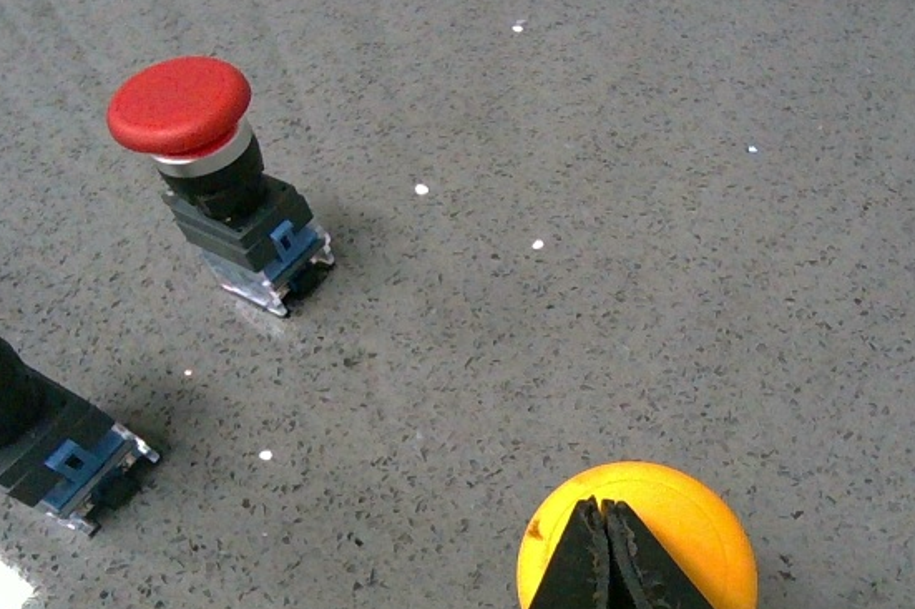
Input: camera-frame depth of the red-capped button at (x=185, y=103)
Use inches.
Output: 6.8 in
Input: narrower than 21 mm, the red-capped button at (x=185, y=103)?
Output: nope
